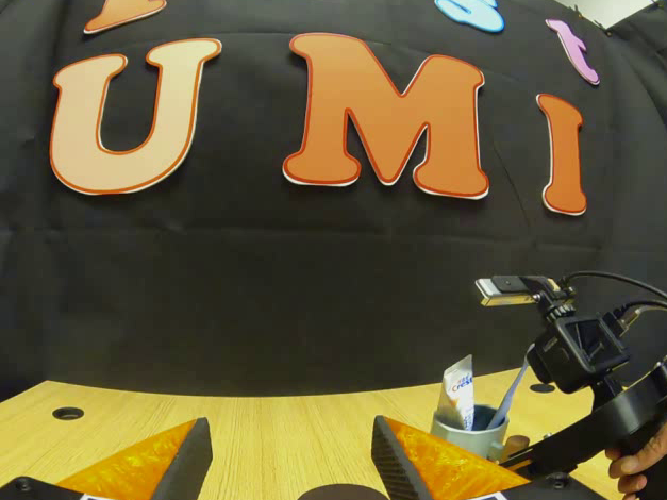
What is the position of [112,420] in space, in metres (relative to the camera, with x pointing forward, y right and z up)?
(0.377, -0.333, -0.295)

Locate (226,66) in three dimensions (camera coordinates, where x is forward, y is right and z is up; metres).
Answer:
(0.474, -0.166, 0.355)

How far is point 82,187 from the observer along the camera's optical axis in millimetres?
431

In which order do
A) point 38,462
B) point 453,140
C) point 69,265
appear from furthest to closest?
point 453,140, point 69,265, point 38,462

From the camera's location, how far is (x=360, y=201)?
1.763 ft

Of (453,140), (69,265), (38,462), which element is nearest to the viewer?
(38,462)

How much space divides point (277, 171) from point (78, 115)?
380 millimetres

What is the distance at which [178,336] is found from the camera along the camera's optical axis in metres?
0.491

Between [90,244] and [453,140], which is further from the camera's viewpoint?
[453,140]

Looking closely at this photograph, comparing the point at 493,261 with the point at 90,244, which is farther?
the point at 493,261

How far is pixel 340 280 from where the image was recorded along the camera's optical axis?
21.39 inches

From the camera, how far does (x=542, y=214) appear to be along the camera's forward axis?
0.621 metres

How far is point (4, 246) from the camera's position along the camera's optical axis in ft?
1.300

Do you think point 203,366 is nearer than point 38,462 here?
No

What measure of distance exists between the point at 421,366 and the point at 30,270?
750mm

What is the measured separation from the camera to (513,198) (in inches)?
23.78

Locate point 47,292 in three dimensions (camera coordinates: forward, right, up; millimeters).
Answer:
(428, -487, -72)

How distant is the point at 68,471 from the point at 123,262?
1.205 ft

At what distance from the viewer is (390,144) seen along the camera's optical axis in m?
0.537

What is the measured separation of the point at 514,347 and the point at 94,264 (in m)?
0.831

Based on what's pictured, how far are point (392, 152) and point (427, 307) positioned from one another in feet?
1.015

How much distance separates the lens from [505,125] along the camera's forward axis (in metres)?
0.592

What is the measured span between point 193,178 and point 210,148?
59mm
